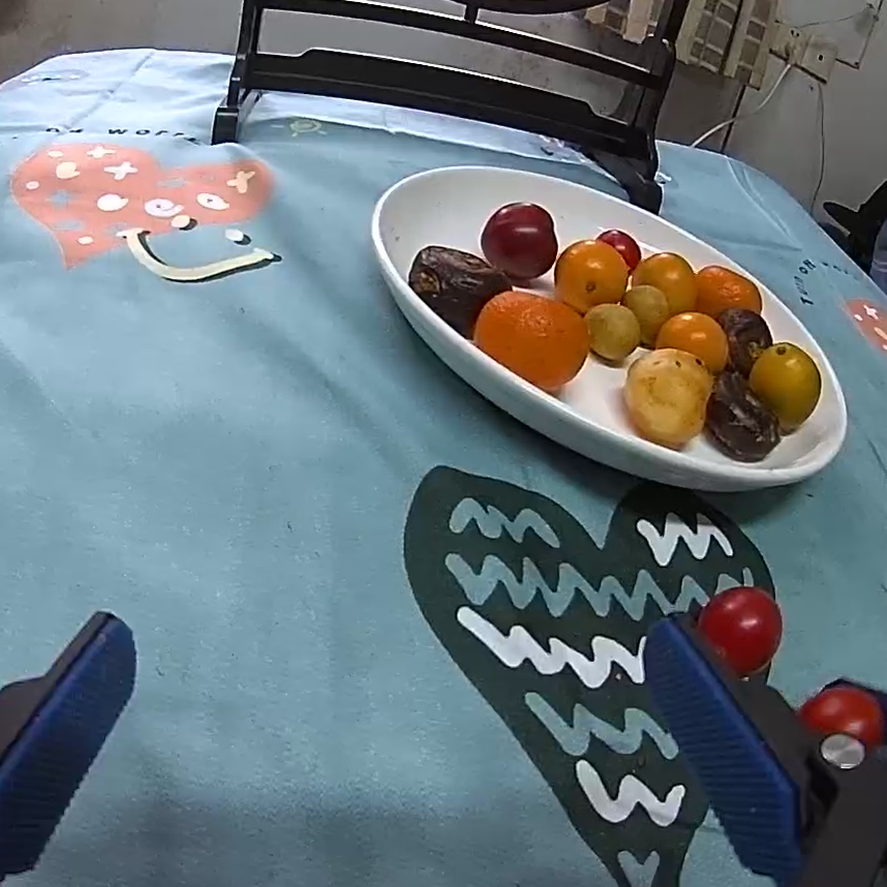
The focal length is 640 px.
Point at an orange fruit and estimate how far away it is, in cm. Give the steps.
Pixel: (527, 332)
Opposite edges: (484, 307), (584, 363)
Span in the image = sqrt((584 - 484)**2 + (363 - 307)**2) = 115 px
Real span ~ 4.4 cm
Depth = focal length * real span / span in the image = 640 * 4.4 / 115 = 24.5 cm
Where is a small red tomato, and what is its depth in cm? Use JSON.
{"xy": [739, 621], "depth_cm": 16.8}
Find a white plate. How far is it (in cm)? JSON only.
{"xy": [440, 207], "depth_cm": 33.4}
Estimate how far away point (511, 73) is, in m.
0.996
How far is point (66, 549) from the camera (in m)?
0.167
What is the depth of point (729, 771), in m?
0.074
